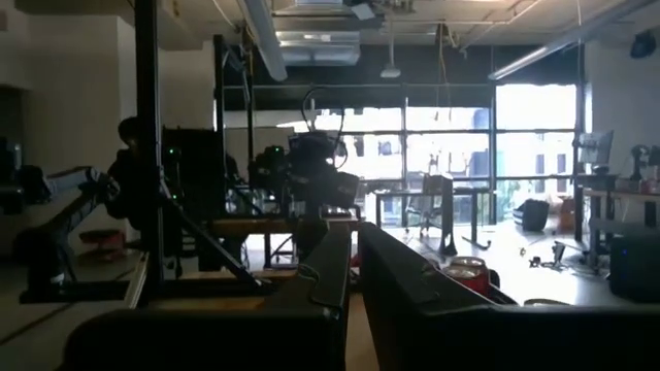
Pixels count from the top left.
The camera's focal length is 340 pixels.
camera to the spot at [62, 55] distance pls
[feet]
around 11.9 ft
distance from the spot at [442, 135] to the spot at [642, 114] (feet)?
around 7.0 ft
How far does the camera sit from the spot at [642, 114] (feet)?
around 12.2 ft
i need the depth for the spot at [442, 135]
[feet]
around 14.8 ft
Need depth of the spot at [520, 52] from the camera. [feet]
around 14.9 ft
Distance of the spot at [567, 130] from the lens (feet)?
around 14.3 ft
I want to know how far the spot at [325, 93] is from the camera. [feet]
around 15.2 ft
